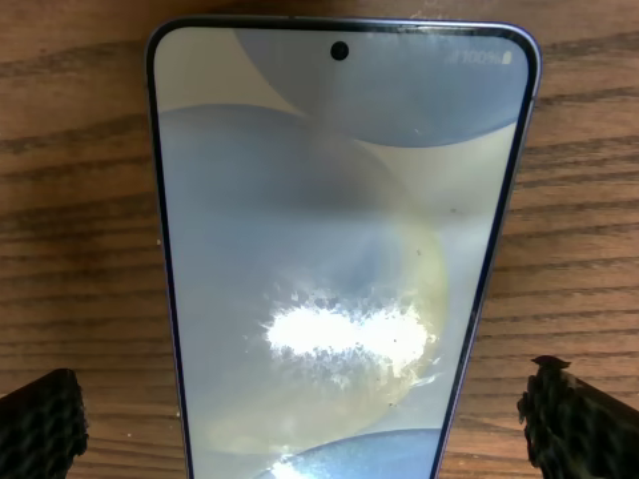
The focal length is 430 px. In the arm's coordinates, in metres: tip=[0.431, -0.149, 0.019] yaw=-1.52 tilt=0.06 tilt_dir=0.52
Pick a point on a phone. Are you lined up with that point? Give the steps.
Phone: pixel (329, 240)
Where the gripper would land: (289, 351)
Error right in the picture ~ 0.009 m
Error up in the picture ~ 0.031 m
Picture right, in the arm's axes = (cos(yaw), sin(yaw)) = (cos(-1.52), sin(-1.52)) = (0.051, -0.999)
Picture up, in the arm's axes = (-sin(yaw), cos(yaw)) = (0.999, 0.051)
Move = error right * picture right + error up * picture up = 0.009 * (0.051, -0.999) + 0.031 * (0.999, 0.051) = (0.031, -0.007) m
New position = tip + move = (0.431, -0.149) + (0.031, -0.007) = (0.462, -0.156) m
Length of the move = sqrt(0.031**2 + (-0.007)**2) = 0.032 m
Lined up (within 0.02 m)? 0.032 >= 0.02, so no
